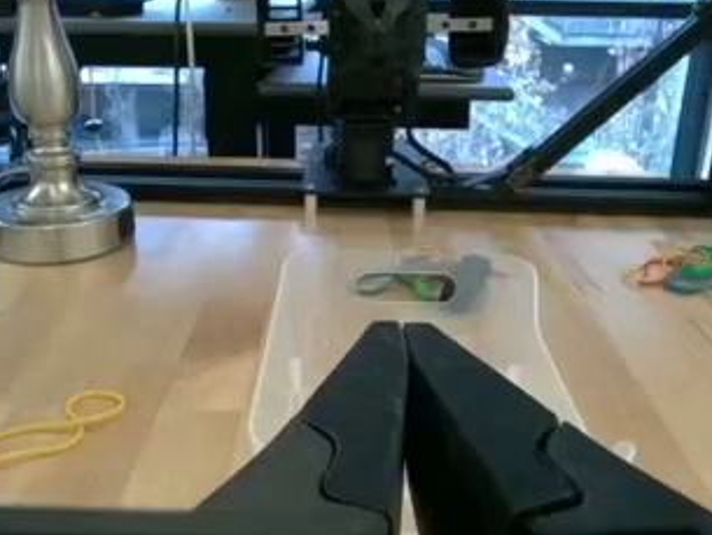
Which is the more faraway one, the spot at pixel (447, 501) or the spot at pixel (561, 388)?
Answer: the spot at pixel (561, 388)
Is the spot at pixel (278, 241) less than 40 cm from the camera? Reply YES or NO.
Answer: NO
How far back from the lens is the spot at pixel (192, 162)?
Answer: 84 cm
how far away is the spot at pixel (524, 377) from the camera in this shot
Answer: 47 cm
